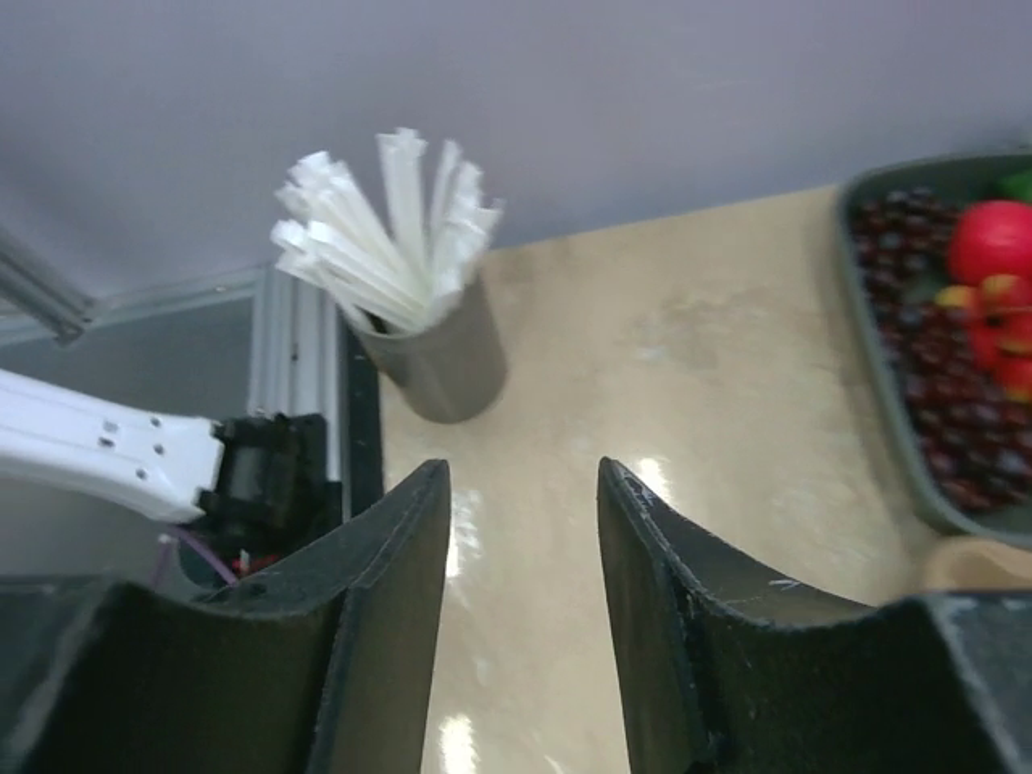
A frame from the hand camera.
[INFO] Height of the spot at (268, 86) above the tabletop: 20.4 centimeters
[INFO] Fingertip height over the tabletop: 38.8 centimeters
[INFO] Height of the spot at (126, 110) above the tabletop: 20.9 centimeters
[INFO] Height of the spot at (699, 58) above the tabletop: 15.1 centimeters
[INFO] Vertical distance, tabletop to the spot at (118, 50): 25.5 centimeters
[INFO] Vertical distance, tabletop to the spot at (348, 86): 19.0 centimeters
